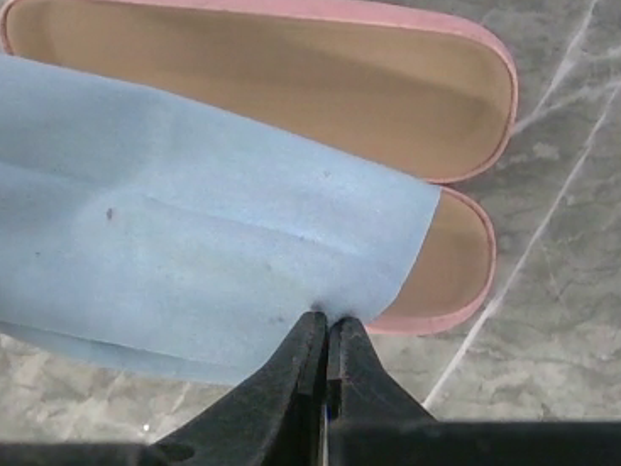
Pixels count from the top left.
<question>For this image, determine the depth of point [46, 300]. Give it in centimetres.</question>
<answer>Point [46, 300] is at a depth of 15.7 centimetres.</answer>
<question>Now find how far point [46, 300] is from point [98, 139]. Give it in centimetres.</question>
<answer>The Euclidean distance from point [98, 139] to point [46, 300] measures 3.9 centimetres.</answer>
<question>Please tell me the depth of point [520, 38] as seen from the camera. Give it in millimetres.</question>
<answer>Seen from the camera, point [520, 38] lies at a depth of 225 millimetres.</answer>
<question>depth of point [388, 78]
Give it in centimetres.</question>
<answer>Along the camera's viewing axis, point [388, 78] is 20.4 centimetres out.</answer>
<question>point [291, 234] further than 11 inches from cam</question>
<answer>nope</answer>
